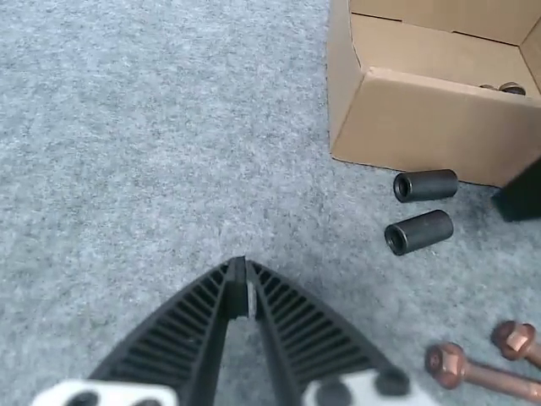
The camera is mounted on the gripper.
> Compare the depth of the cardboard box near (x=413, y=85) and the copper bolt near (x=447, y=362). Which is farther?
the cardboard box
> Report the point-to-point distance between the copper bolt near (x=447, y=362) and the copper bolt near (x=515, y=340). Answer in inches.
around 1.6 inches
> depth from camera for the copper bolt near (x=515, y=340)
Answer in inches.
around 7.2 inches
